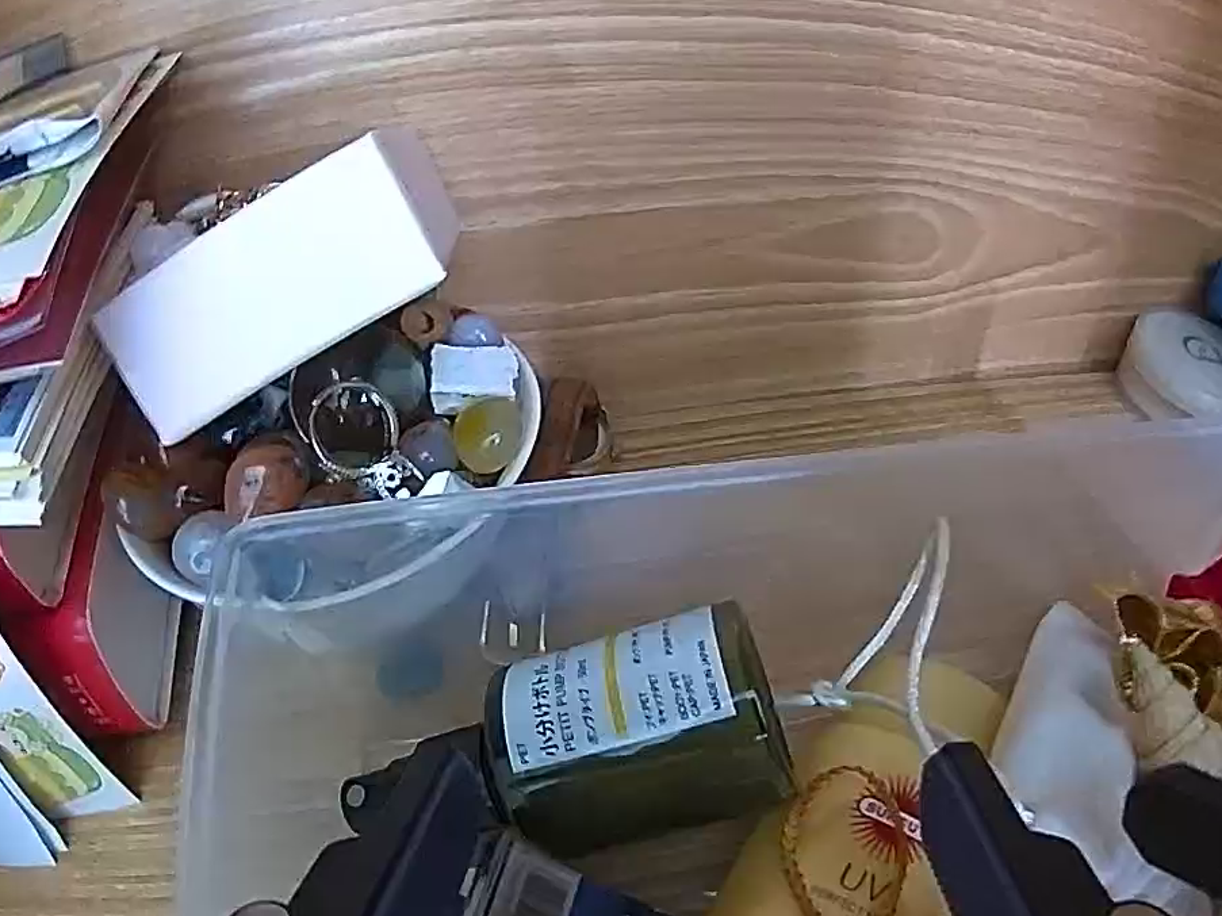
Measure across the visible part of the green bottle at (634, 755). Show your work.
True size ≈ 3.8 cm
Edge pixels: (600, 638), (658, 835)
Size in pixels = √((658 - 600)² + (835 - 638)²) = 205 px
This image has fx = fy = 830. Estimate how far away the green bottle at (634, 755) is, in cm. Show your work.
Depth = focal length × true size / size in pixels = 830 × 3.8 / 205 = 15.4 cm
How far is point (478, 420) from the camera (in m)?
0.18
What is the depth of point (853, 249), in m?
0.25
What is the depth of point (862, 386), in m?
0.30
